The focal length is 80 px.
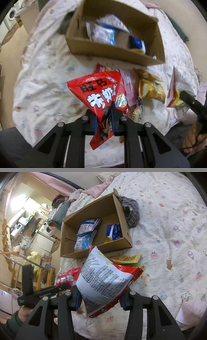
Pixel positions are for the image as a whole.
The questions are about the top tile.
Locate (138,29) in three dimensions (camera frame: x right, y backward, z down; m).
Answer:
(0.156, -0.277, -0.240)

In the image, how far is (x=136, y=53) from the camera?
0.168m

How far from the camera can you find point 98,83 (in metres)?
0.111

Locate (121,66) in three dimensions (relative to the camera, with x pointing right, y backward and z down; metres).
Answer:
(0.052, -0.237, -0.052)

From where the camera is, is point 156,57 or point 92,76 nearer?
point 92,76

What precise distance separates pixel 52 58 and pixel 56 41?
7.4 cm

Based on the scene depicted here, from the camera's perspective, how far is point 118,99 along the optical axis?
0.129 m

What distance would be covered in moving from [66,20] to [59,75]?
0.210 metres

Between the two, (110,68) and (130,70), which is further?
(130,70)

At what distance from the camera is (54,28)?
0.698 ft

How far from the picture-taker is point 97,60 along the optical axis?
220 mm

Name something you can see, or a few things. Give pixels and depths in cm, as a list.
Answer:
- red milk-candy bag (98, 90): 10.3 cm

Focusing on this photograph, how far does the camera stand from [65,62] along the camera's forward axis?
19.1 cm

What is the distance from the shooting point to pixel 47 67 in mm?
176

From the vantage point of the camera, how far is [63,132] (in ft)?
0.179

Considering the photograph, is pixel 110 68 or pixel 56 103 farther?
pixel 110 68

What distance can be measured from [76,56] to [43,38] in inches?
6.71

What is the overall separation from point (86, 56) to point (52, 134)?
0.675ft
